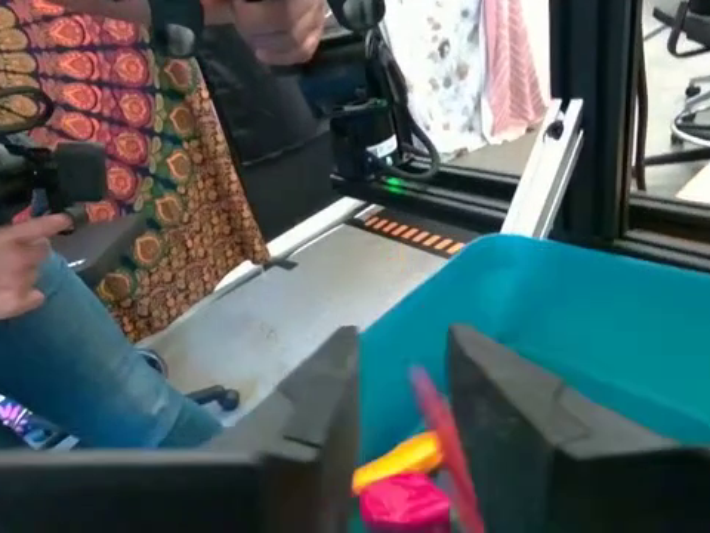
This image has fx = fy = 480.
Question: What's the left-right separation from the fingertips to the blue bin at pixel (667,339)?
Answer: right: 0.122m

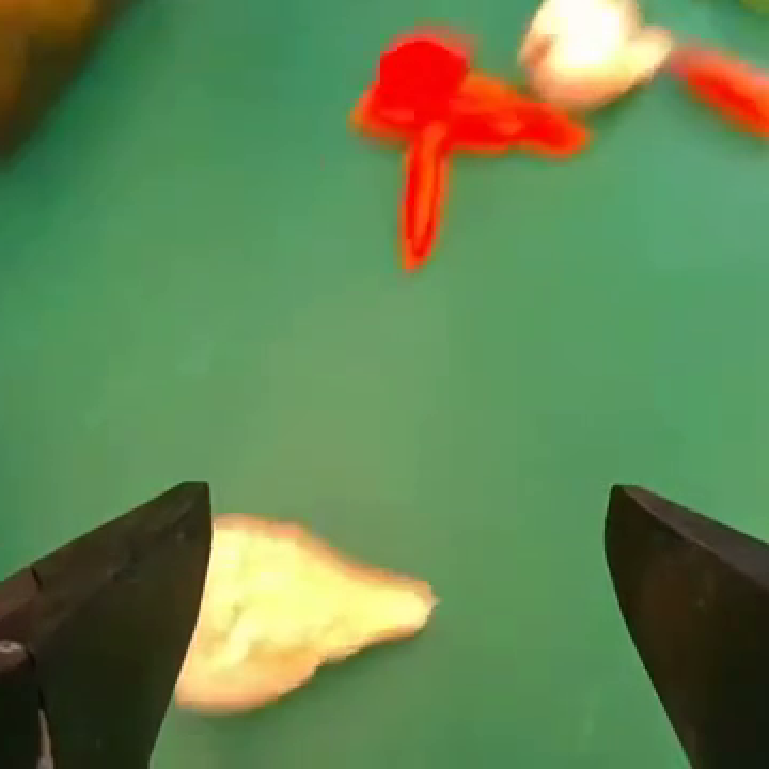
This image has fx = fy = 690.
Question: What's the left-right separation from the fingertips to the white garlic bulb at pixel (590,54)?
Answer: right: 0.078m

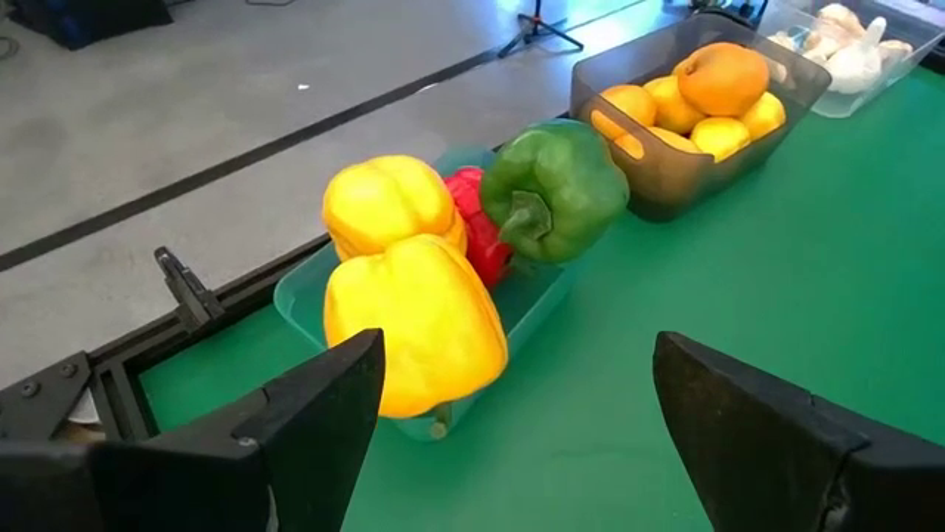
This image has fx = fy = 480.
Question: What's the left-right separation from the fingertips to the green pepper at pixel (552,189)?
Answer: right: 0.029m

